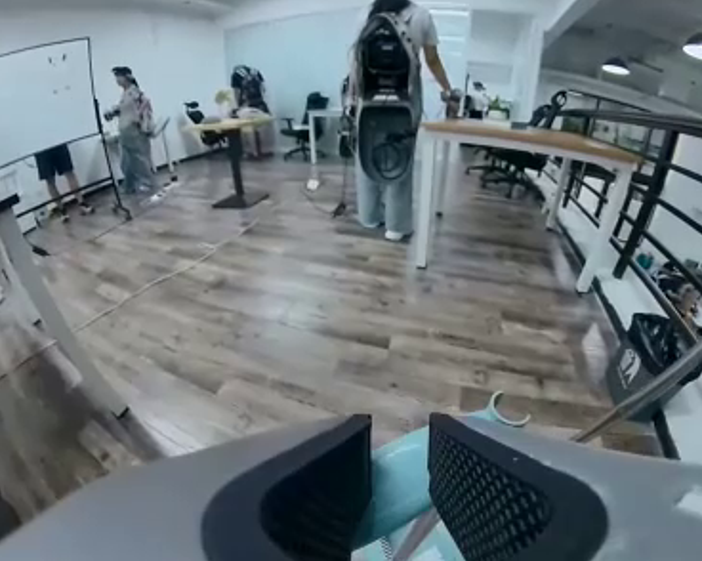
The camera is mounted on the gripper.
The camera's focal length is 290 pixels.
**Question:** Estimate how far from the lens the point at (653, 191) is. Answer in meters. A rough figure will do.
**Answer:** 0.9

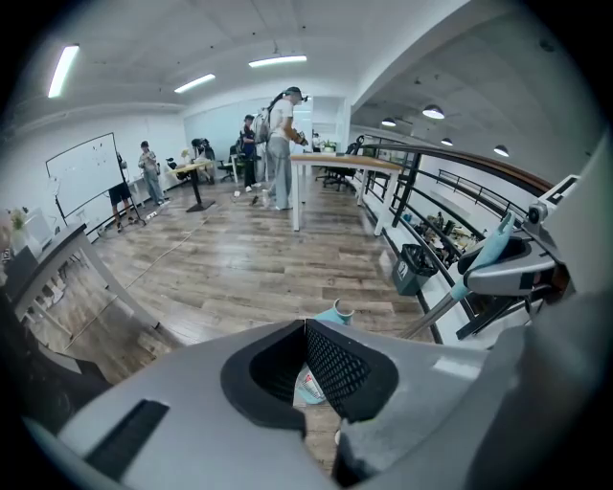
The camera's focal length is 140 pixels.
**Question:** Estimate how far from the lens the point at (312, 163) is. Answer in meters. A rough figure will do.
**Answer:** 1.1

